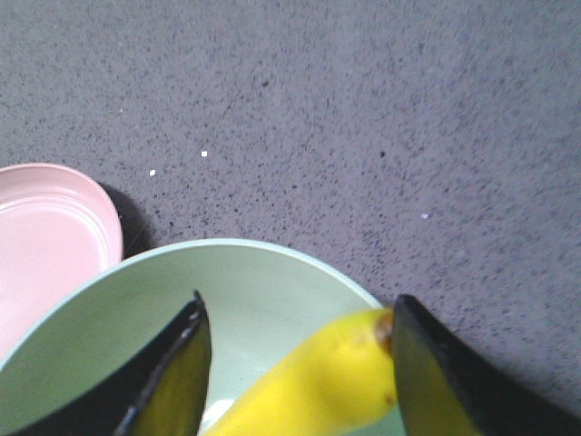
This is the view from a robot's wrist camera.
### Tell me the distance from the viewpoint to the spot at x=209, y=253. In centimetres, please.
about 20.6 cm

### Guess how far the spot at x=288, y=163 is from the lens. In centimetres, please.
about 34.1 cm

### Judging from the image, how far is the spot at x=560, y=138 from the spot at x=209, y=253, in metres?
about 0.263 m

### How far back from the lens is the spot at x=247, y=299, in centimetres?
about 22.4 cm

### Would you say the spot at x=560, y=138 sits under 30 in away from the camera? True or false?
true

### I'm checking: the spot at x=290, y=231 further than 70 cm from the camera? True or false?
false

